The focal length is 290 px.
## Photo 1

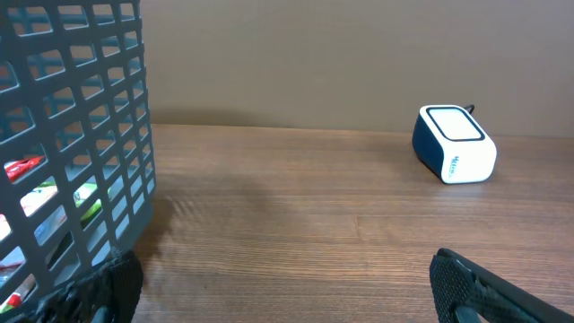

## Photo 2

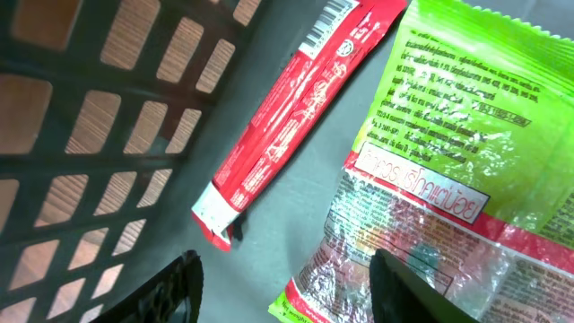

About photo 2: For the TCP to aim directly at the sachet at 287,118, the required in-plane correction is 0.1 centimeters to the right and 2.8 centimeters up.
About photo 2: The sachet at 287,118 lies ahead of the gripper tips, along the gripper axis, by 6.9 centimeters.
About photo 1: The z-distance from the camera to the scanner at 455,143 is 43.6 centimeters.
